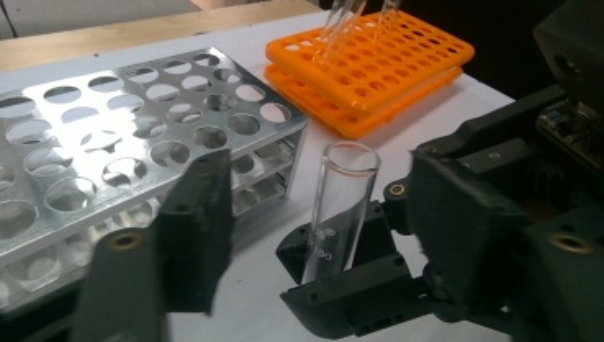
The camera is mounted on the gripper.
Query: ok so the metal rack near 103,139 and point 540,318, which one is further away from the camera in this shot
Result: metal rack near 103,139
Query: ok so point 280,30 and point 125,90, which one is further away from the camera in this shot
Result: point 280,30
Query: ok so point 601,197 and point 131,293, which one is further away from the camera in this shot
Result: point 601,197
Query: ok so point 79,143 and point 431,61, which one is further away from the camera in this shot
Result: point 431,61
